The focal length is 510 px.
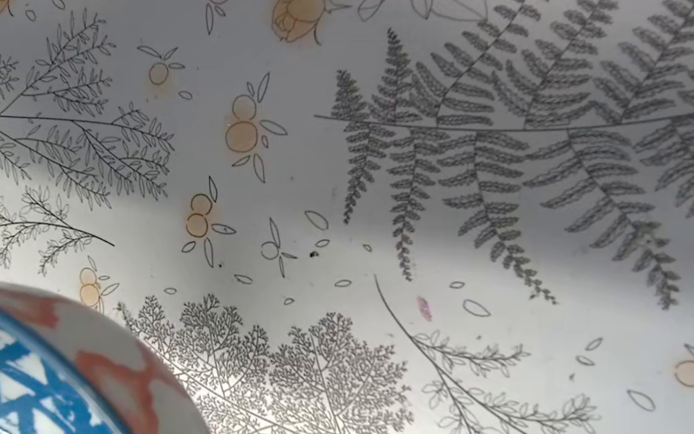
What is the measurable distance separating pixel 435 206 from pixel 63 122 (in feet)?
0.51

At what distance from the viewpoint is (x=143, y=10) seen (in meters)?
0.20

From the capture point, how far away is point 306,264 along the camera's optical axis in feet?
0.63

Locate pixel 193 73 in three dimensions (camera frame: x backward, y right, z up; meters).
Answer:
(-0.194, -0.060, 0.052)

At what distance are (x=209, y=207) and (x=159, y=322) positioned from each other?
51mm

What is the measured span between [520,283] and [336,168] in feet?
0.23

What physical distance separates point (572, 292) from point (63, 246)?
0.20 m

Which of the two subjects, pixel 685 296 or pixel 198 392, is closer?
pixel 685 296

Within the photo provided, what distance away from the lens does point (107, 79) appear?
7.83 inches

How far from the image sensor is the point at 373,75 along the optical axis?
0.19 metres

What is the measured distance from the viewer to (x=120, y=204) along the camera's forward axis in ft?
0.66

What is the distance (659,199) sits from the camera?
179 millimetres

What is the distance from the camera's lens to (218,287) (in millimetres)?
197

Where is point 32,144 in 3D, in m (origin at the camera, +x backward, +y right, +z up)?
(-0.205, -0.141, 0.032)

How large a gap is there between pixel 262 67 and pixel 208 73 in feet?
0.07

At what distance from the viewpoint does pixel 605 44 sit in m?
0.18

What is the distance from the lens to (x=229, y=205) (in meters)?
0.20

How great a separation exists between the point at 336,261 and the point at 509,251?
55 millimetres

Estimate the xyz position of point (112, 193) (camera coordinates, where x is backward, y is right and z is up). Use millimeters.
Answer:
(-201, -99, 10)
